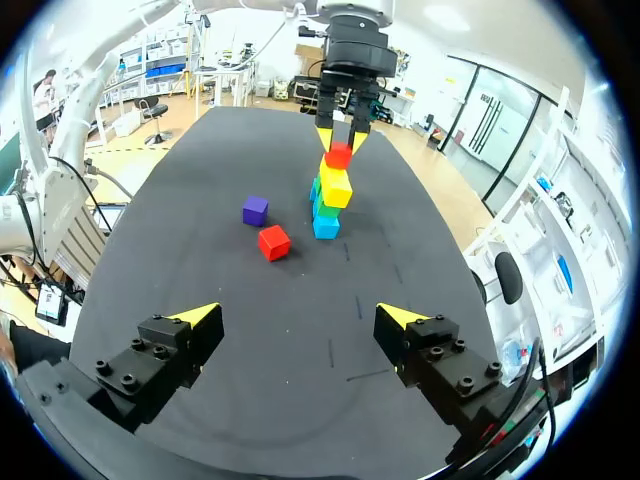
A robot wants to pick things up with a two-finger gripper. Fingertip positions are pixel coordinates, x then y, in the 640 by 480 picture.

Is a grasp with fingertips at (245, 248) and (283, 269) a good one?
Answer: No

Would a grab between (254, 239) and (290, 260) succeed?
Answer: Yes

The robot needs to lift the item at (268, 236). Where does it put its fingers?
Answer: [[250, 257], [297, 242]]

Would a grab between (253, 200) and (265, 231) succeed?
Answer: Yes

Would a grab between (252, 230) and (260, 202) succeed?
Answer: Yes

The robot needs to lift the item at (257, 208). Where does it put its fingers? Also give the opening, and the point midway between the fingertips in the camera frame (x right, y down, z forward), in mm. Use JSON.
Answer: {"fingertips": [[239, 211], [272, 219]], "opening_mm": 53, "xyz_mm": [-77, -27, 313]}

